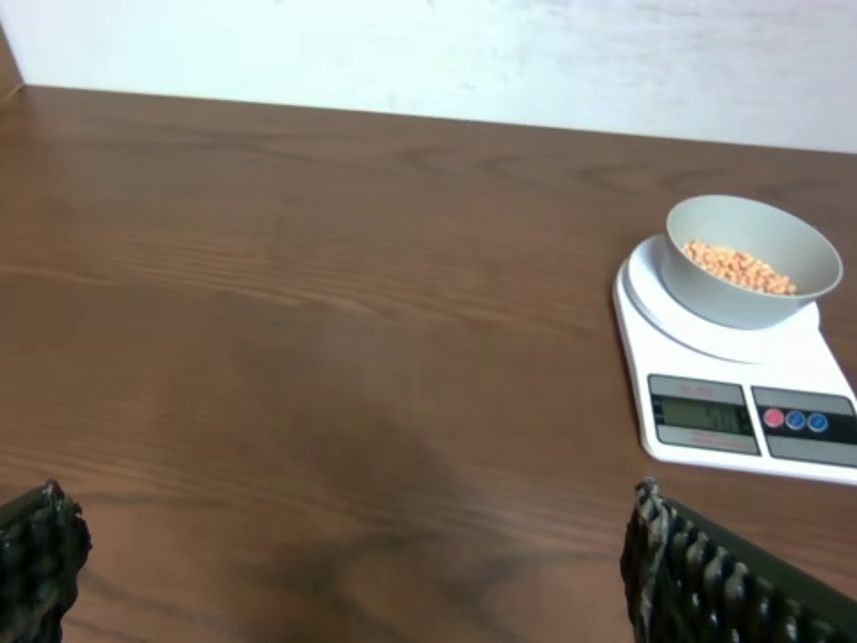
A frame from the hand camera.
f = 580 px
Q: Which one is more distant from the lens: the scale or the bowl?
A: the bowl
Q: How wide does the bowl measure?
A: 118 mm
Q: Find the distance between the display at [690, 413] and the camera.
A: 400 mm
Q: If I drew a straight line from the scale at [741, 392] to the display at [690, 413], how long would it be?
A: 45 mm
